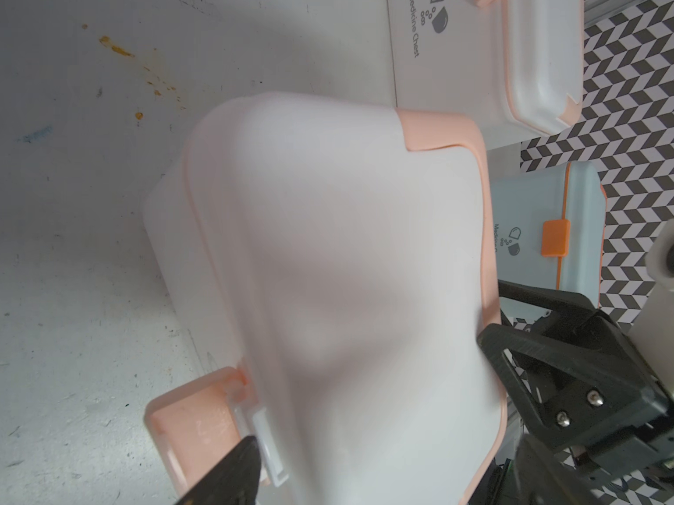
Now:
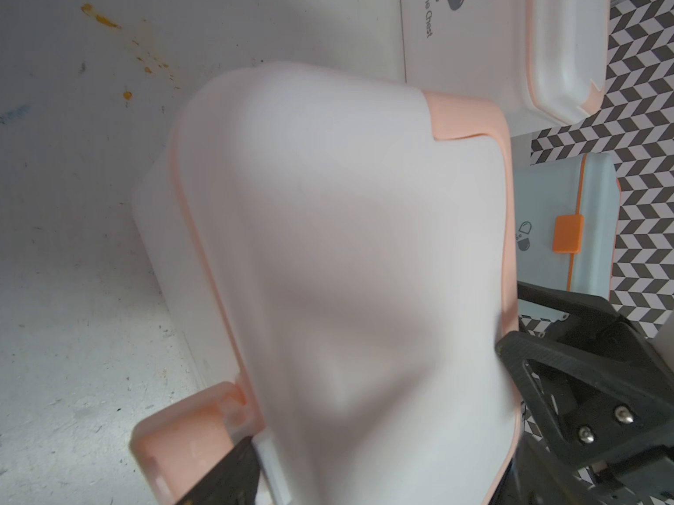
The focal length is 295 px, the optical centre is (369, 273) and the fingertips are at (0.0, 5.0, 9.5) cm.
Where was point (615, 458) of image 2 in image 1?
[590, 440]
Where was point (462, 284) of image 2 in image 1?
[442, 278]
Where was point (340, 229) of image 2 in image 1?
[329, 226]
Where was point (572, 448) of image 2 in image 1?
[551, 432]
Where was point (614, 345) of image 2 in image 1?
[592, 338]
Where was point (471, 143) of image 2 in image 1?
[445, 152]
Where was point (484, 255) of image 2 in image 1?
[462, 253]
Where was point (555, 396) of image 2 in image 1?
[539, 388]
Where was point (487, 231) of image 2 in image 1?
[465, 232]
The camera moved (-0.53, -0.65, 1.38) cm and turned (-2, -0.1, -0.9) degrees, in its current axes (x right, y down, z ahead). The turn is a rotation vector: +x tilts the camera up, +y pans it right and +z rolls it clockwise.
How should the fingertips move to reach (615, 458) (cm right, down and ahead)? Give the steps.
In image 1: (590, 440)
Lens distortion: small
With the camera's turn undone = (590, 440) rotated by (2, 0.1, 0.9) degrees = (584, 430)
Shift in x = 584 - 615 = -31 px
Pixels from centre = 584 - 369 = 215 px
Depth = (focal length * move right - pixels from centre * move ahead) / shift = (295 * (-0.53) - 215 * 1.38) / (-31) = (-156.35 - 296.7) / (-31) = -453.05 / (-31) = 14.6 cm
Right of the camera: about 12.2 cm
Down from the camera: about 8.6 cm
Offset = (right, down, depth) - fingertips = (12.2, 8.6, 14.6) - (0.0, 5.0, 9.5) = (12.2, 3.6, 5.1) cm
Is that point where the fingertips would close? no
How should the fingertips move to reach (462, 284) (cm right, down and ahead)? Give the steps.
In image 1: (442, 278)
Lens distortion: small
With the camera's turn undone = (442, 278) rotated by (2, 0.1, 0.9) degrees = (443, 269)
Shift in x = 443 - 462 = -19 px
Pixels from centre = 443 - 369 = 74 px
Depth = (focal length * move right - pixels from centre * move ahead) / shift = (295 * (-0.53) - 74 * 1.38) / (-19) = (-156.35 - 102.12) / (-19) = -258.47 / (-19) = 13.6 cm
Right of the camera = (x - centre x) * depth / focal length = (462 - 369) * 13.6 / 295 = 4.3 cm
Down from the camera = (y - centre y) * depth / focal length = (284 - 273) * 13.6 / 295 = 0.5 cm
Offset = (right, down, depth) - fingertips = (4.3, 0.5, 13.6) - (0.0, 5.0, 9.5) = (4.3, -4.5, 4.1) cm
Is that point where the fingertips would close? no
